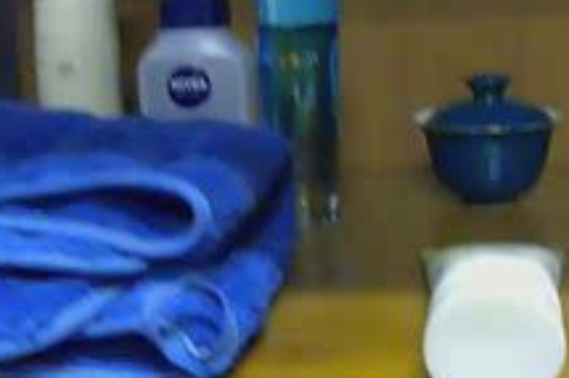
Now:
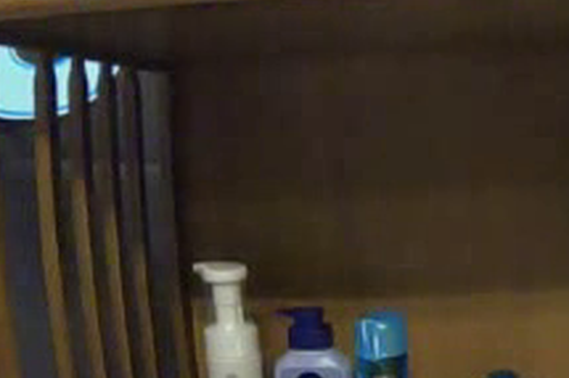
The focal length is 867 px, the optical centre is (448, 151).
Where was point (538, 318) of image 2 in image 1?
[538, 21]
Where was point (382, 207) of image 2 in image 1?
out of view
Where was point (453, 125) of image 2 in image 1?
out of view
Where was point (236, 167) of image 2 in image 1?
out of view
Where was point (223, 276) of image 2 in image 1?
out of view
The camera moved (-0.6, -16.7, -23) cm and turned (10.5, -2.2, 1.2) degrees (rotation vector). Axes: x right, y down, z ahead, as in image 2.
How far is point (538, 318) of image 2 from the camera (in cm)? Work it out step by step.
Match in image 1: (538, 21)
Lens distortion: too large to triangulate
Estimated depth ≈ 76.2 cm
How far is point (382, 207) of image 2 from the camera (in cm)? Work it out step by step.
Match in image 1: out of view, so can't triangulate
Estimated depth ≈ 76.9 cm
